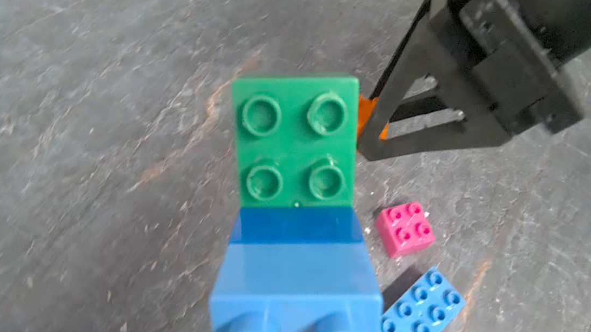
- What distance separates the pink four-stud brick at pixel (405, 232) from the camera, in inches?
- 10.5 inches
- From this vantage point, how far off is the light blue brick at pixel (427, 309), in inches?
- 9.6 inches
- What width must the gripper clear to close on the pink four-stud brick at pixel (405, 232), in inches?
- 1.4 inches
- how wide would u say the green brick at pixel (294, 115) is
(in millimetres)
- 28 millimetres
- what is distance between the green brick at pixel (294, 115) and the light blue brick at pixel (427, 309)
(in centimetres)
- 20.3 centimetres
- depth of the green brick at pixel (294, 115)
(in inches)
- 3.3 inches
